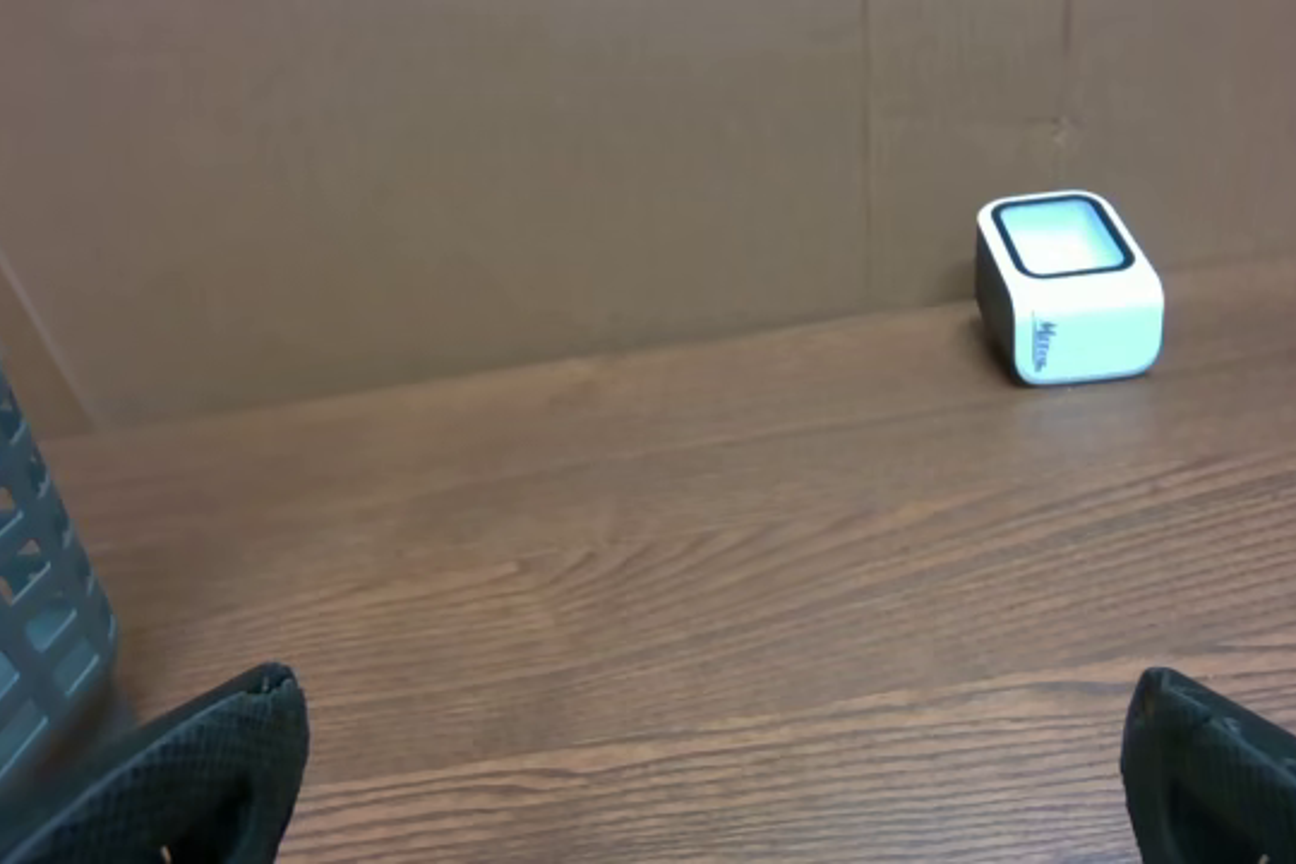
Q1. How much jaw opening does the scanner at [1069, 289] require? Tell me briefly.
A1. To grasp the scanner at [1069, 289], the gripper must open about 0.113 metres.

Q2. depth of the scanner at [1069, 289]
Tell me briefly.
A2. The z-distance from the camera to the scanner at [1069, 289] is 0.468 metres.

